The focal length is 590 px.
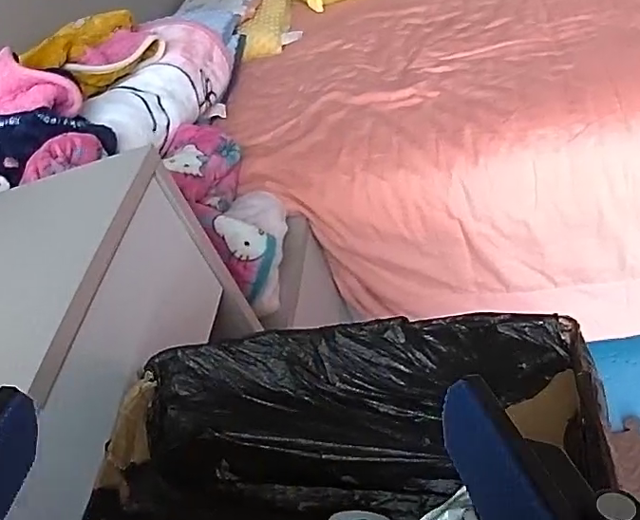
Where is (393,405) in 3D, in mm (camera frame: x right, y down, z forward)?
(53, 102, 401)

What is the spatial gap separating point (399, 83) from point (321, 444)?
2.451 ft

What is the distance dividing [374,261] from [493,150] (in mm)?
255

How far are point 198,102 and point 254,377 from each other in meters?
0.722

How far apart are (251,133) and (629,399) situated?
0.841m

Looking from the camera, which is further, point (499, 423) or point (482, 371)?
point (482, 371)

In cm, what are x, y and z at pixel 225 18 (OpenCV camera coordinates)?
(-21.9, -58.8, 132.5)

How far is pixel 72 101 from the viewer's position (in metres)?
0.733

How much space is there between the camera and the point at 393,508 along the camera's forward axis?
1.573 ft

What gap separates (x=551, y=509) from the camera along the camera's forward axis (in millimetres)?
78

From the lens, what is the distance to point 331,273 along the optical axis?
0.955 meters

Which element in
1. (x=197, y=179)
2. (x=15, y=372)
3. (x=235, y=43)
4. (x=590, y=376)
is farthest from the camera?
(x=235, y=43)

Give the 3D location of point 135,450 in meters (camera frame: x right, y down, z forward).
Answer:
(-0.135, 0.144, 0.406)

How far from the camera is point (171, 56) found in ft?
3.244

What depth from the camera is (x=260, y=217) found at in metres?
0.808

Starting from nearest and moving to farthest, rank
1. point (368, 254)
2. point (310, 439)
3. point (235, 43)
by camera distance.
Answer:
1. point (310, 439)
2. point (368, 254)
3. point (235, 43)

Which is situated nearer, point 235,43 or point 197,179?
point 197,179

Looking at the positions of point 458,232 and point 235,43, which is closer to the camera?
point 458,232

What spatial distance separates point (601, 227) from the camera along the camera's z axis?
2.723ft

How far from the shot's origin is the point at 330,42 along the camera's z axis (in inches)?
49.13

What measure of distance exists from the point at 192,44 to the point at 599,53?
0.758 m

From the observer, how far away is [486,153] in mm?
830

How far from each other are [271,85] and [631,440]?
97.5 centimetres
